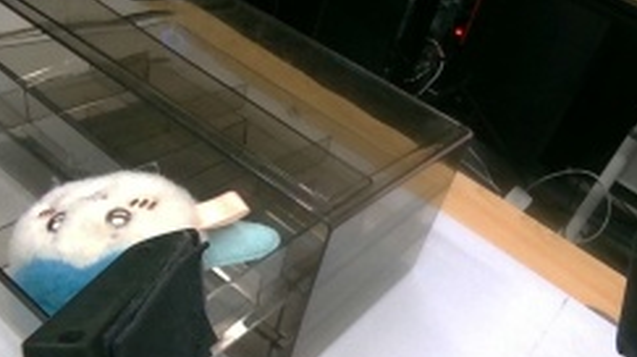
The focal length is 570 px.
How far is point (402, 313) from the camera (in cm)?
33.2
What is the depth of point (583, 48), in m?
1.51
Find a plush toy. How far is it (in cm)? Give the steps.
Position in the image: (98, 213)
Endpoints: (11, 261), (241, 199)
Apparent span = √((241 − 11)² + (261 − 199)²) = 238 px
True span ≈ 7.5 cm
Distance from the camera = focal length × true span / apparent span = 570 × 7.5 / 238 = 18.0 cm
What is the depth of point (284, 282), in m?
0.21
